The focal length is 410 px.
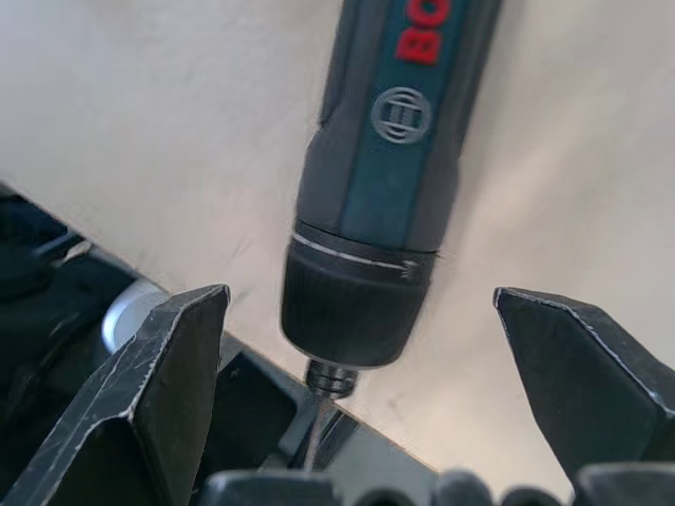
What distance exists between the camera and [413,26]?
0.331ft

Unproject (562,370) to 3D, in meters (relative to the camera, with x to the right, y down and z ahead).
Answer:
(0.043, 0.023, 0.079)

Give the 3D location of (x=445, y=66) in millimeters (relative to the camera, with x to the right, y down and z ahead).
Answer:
(27, -46, 103)

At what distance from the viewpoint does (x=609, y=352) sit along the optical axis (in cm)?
6.8

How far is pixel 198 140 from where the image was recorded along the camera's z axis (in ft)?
0.484

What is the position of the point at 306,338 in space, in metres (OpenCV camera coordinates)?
(-0.009, 0.027, 0.126)

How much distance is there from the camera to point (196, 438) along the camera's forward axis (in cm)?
7.8

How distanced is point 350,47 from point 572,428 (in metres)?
0.100

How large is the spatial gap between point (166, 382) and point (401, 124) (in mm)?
80

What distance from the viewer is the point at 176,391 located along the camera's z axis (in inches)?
2.76

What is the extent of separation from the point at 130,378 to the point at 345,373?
3.13 inches

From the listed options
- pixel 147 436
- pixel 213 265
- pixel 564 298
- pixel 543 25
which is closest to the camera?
pixel 147 436

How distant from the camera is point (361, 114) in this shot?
0.353 ft

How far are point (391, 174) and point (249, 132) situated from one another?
2.32 inches

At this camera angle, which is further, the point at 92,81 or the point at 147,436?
the point at 92,81

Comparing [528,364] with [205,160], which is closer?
[528,364]

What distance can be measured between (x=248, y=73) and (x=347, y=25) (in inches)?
1.74

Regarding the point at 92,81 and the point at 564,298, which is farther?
the point at 92,81

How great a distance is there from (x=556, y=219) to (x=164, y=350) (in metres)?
0.119

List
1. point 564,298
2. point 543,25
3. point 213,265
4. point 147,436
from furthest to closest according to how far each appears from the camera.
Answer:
1. point 213,265
2. point 543,25
3. point 564,298
4. point 147,436

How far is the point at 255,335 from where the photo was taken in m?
0.165

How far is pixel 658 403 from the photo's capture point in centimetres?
6.0

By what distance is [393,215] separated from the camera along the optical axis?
0.114 meters
